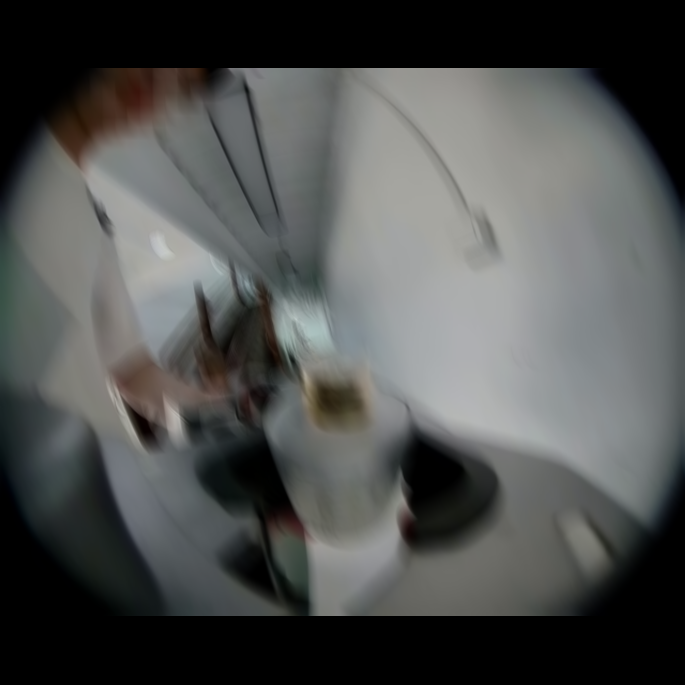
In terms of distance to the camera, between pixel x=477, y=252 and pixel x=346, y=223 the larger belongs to pixel x=346, y=223.
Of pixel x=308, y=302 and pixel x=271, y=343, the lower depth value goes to pixel x=271, y=343.
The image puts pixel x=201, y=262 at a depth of 4.31 m.
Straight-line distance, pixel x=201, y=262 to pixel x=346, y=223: 6.23 m.
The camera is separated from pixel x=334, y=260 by 1.81 m.
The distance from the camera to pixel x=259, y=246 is 2.02 m.
